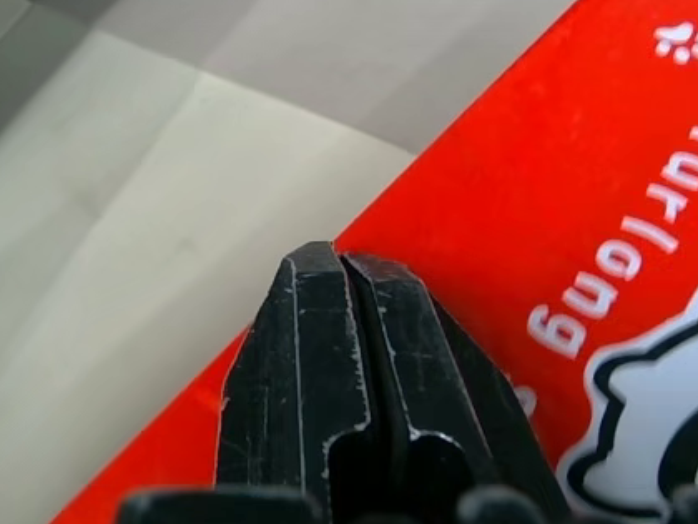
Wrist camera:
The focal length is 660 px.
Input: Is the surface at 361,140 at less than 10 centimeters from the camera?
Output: no
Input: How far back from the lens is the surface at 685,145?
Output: The photo places the surface at 685,145 at a depth of 12.0 centimeters.
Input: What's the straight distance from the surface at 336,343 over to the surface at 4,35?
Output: The 3D distance between the surface at 336,343 and the surface at 4,35 comes to 33.7 centimeters.
